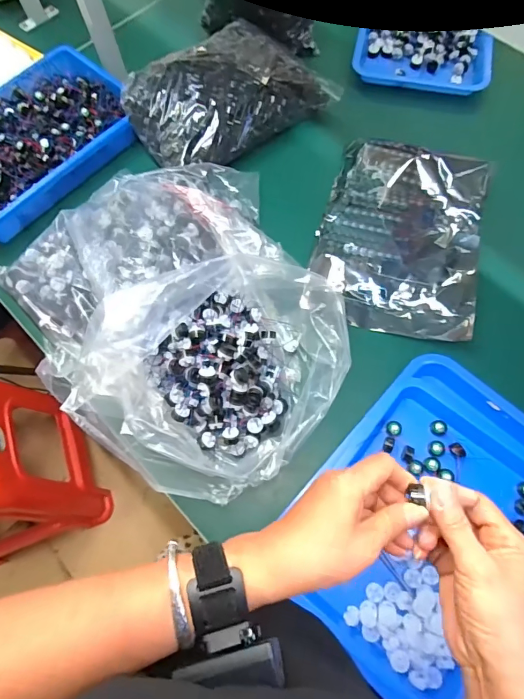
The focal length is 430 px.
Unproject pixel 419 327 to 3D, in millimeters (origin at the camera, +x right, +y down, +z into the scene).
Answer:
(241, -33, 656)

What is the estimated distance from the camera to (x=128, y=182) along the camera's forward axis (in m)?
0.679

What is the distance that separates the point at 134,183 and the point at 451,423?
0.601 m

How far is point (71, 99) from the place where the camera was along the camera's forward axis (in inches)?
30.93

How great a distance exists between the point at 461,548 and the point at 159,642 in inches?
8.18

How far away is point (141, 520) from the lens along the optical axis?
1.312 m

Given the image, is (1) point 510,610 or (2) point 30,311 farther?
(2) point 30,311

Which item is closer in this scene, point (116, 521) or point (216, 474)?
point (216, 474)

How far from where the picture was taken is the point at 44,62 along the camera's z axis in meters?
0.821

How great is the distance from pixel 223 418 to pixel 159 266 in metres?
0.246

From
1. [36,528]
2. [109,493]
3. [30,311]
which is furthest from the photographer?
[109,493]

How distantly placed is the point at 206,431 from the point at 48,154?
1.838 feet

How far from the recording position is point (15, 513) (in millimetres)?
1022

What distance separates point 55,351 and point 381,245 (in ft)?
1.774

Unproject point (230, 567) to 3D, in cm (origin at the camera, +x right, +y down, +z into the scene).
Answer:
(-2.0, 14.0, 27.4)

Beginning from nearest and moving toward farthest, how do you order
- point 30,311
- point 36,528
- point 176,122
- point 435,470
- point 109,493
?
point 435,470
point 30,311
point 176,122
point 36,528
point 109,493

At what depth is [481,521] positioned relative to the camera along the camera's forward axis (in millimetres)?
324

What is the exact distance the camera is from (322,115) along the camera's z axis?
0.842 metres

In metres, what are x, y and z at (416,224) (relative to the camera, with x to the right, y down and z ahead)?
(0.252, -0.204, 0.700)

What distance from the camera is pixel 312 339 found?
648 mm

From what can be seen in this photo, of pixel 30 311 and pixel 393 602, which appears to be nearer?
pixel 393 602

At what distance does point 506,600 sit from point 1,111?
3.320 feet

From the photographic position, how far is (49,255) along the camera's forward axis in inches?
25.74
